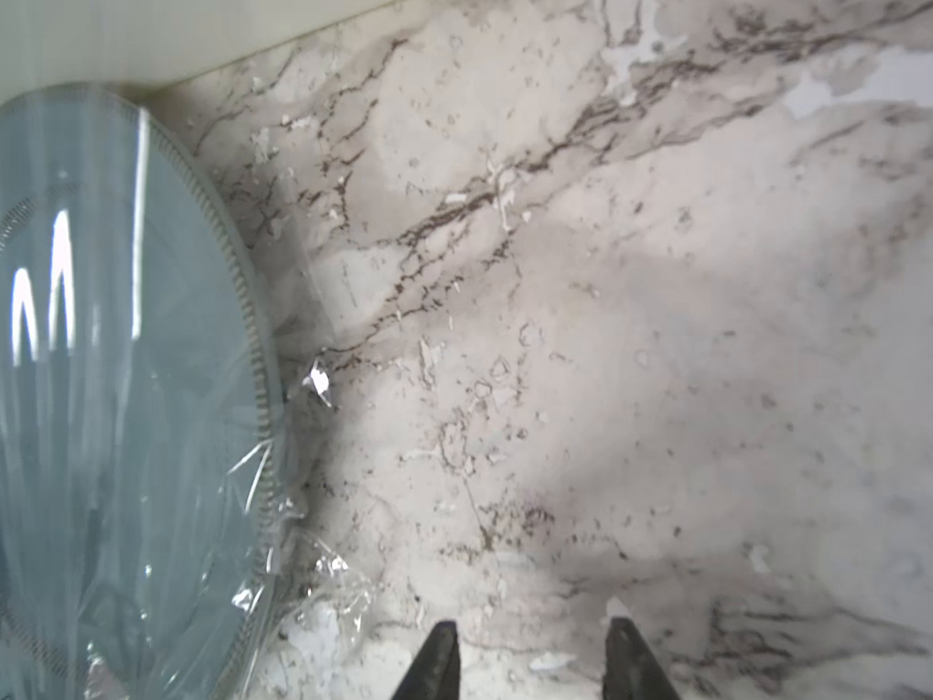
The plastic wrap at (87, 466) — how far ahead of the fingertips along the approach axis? 7.5cm along the approach axis.
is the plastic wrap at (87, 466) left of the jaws yes
